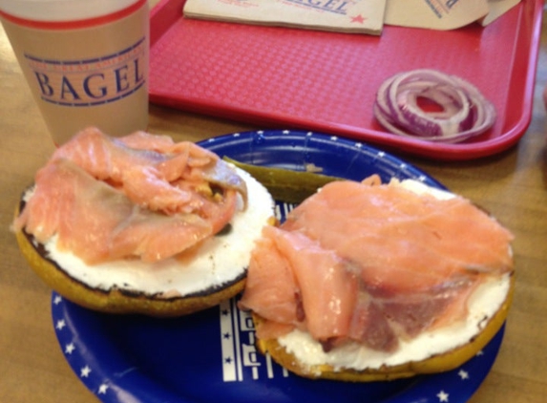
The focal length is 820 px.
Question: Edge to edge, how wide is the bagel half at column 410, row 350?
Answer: 9.8 cm

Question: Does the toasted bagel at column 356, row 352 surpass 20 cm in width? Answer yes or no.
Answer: no

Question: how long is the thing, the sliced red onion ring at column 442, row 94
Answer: 7.4 cm

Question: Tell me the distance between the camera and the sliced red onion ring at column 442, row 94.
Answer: 52.5 cm

